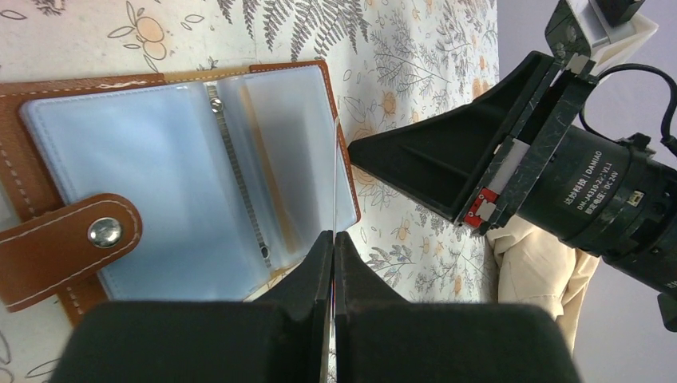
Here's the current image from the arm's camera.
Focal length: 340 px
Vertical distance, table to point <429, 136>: 0.046 m
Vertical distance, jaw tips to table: 0.033 m
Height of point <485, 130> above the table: 0.076 m
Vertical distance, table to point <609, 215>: 0.128 m
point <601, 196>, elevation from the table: 0.126 m
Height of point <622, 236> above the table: 0.133 m
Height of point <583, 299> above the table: 0.088 m
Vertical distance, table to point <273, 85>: 0.000 m
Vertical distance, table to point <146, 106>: 0.000 m
